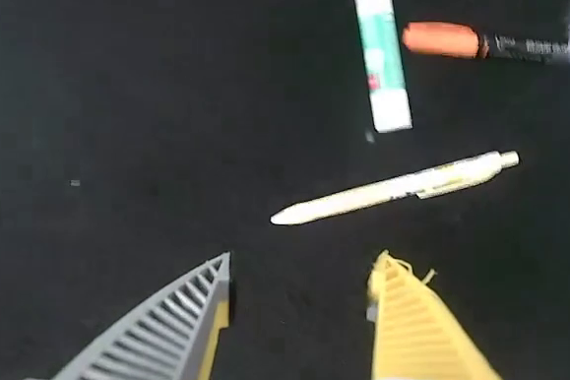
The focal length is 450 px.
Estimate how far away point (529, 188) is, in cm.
26.3
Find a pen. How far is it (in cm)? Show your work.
Location: (397, 189)
Opposite edges: (273, 224), (519, 159)
Apparent size = √((519 − 273)² + (224 − 159)²) = 254 px
Actual size ≈ 14.9 cm
Depth = focal length × actual size ÷ apparent size = 450 × 14.9 ÷ 254 = 26.4 cm
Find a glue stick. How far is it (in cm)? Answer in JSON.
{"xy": [383, 59], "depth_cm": 26.5}
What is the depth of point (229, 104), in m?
0.28
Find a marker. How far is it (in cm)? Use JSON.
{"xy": [475, 43], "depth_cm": 26.1}
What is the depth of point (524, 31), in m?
0.26
